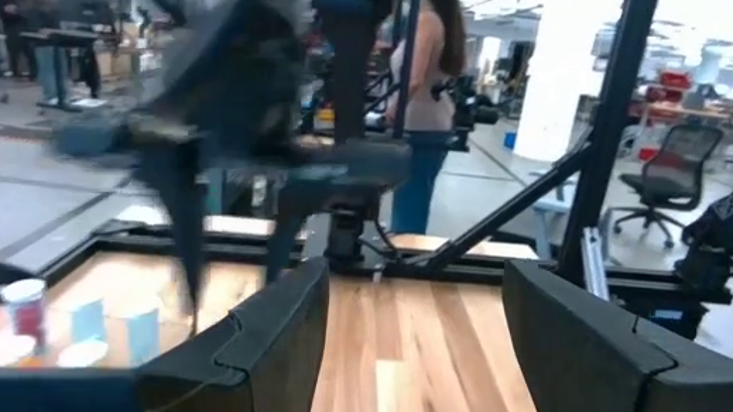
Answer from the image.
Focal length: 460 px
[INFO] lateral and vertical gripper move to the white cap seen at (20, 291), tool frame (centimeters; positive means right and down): (-30.9, 14.2)
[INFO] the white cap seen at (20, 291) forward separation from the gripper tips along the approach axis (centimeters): 22.7
